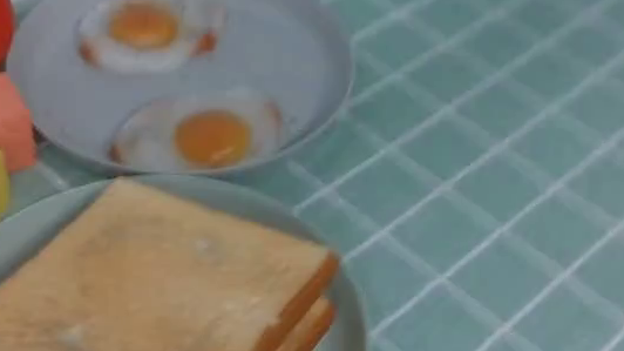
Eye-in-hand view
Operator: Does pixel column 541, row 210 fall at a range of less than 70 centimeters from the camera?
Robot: yes
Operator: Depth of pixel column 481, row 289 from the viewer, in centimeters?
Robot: 51
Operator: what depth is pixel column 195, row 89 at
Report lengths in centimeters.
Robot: 59
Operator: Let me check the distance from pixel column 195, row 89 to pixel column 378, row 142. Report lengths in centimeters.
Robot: 11
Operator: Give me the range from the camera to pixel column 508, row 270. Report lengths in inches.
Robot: 20
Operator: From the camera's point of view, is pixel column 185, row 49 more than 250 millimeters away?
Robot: yes
